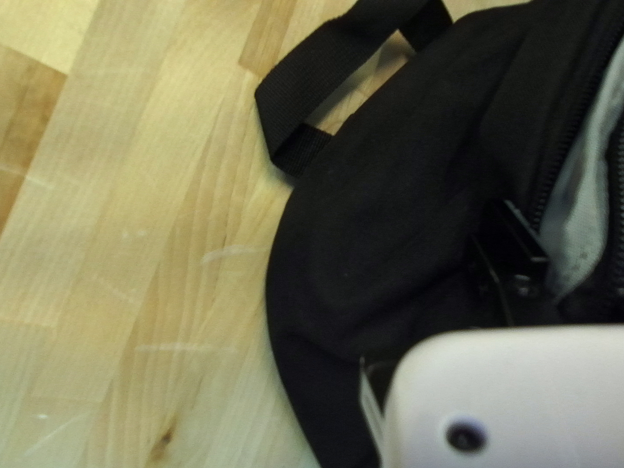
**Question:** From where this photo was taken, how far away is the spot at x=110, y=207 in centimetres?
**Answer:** 19.1

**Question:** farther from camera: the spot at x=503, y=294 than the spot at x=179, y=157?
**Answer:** No

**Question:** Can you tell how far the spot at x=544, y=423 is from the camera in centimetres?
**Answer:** 6.4

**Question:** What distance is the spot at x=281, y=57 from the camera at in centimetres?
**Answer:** 21.5

